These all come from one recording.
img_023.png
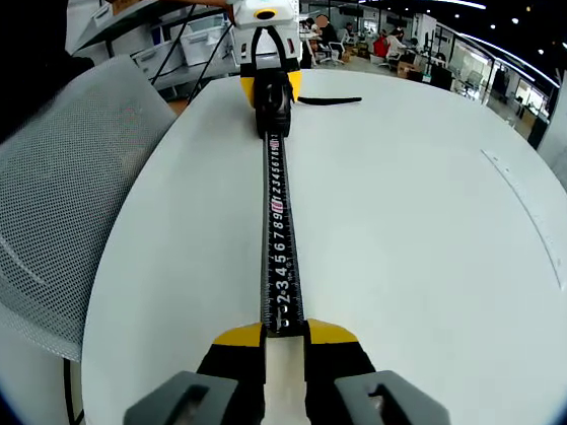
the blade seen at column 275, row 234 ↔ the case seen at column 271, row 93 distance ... 18.1 cm.
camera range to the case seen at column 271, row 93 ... 23.5 cm.
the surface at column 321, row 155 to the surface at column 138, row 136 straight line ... 29.2 cm.
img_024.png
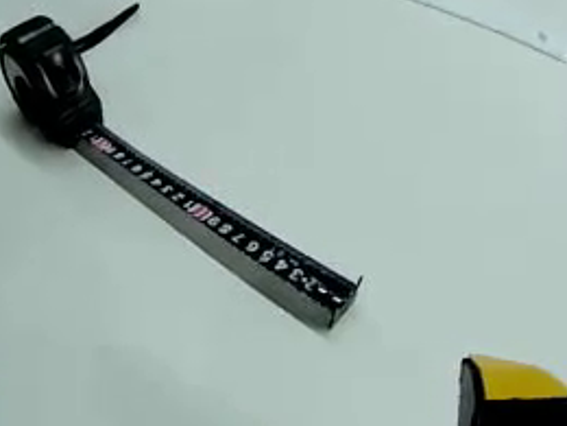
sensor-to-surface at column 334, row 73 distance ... 38.6 cm.
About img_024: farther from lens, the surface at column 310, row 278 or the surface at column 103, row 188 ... The surface at column 103, row 188.
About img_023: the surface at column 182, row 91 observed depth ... 136.6 cm.
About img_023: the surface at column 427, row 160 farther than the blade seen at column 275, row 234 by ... 7.4 cm.
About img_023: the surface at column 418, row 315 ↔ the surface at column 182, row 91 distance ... 185.1 cm.
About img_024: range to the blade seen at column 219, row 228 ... 26.5 cm.
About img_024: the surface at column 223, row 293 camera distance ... 25.0 cm.
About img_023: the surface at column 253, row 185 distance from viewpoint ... 20.9 cm.
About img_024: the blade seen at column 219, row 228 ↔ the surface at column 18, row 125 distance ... 20.8 cm.
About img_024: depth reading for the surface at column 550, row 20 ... 49.2 cm.
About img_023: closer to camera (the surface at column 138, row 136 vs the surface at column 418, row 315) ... The surface at column 418, row 315.
